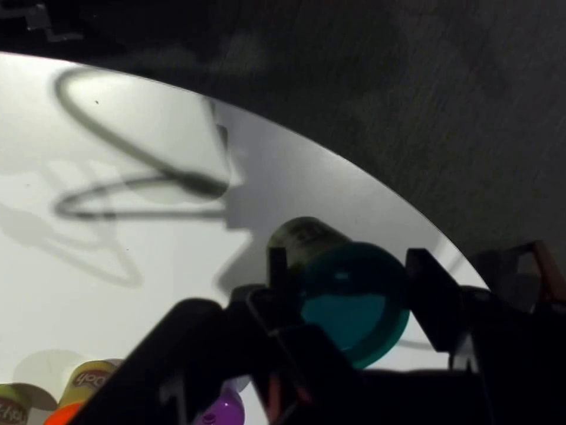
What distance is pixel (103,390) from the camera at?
8.7 cm
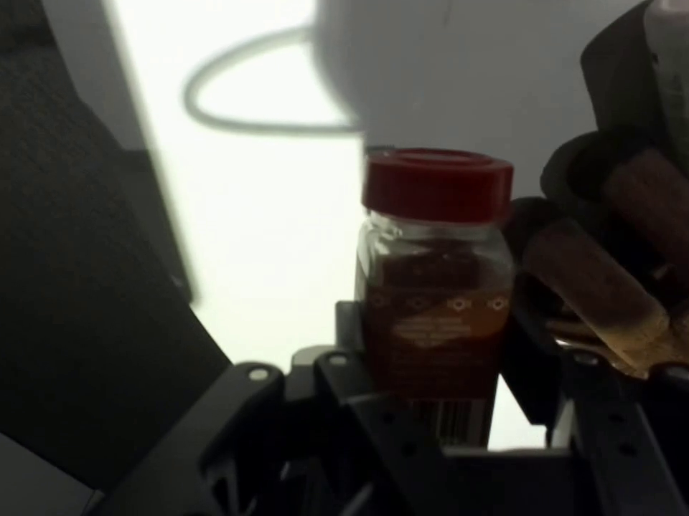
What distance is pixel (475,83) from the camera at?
21.2 cm
